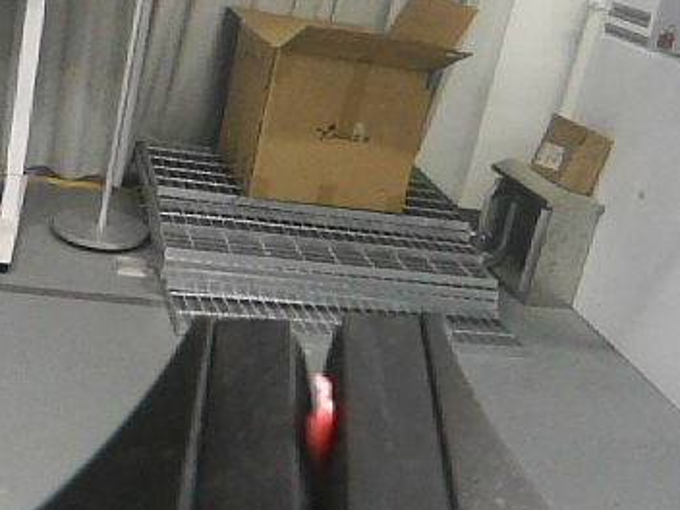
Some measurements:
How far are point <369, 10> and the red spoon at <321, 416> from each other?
approx. 3.23 m
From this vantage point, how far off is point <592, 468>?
approx. 2.22 m
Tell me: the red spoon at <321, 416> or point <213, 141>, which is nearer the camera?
the red spoon at <321, 416>
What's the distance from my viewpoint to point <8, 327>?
approx. 2.16 m
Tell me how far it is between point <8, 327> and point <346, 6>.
approx. 1.64 m
